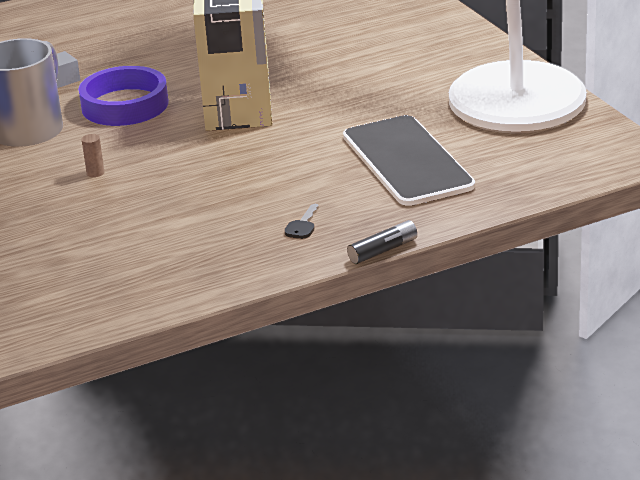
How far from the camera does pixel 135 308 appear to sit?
145.3 centimetres

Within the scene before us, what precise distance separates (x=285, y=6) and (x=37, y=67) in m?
0.39

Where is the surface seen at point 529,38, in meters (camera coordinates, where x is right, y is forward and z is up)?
(0.301, 2.442, 0.289)

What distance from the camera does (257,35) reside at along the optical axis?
1671 millimetres

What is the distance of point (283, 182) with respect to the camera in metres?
1.62

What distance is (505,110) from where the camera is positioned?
168.5cm

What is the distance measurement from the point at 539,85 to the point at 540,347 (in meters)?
1.05

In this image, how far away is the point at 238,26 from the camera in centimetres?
166.5

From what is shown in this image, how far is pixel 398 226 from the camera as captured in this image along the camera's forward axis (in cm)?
150.7

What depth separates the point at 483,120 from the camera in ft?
5.51

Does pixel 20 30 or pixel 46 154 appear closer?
pixel 46 154

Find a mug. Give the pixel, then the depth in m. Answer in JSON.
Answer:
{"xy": [28, 92], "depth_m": 1.690}

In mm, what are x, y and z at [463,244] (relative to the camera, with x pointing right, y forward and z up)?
(129, 1525, -4)

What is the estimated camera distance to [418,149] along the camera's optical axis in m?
1.65

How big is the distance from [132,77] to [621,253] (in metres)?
1.17

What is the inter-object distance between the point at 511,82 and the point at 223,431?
1.03m

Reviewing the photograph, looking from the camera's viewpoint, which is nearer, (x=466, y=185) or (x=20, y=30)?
(x=466, y=185)

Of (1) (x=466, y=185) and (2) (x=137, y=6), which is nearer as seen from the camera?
(1) (x=466, y=185)
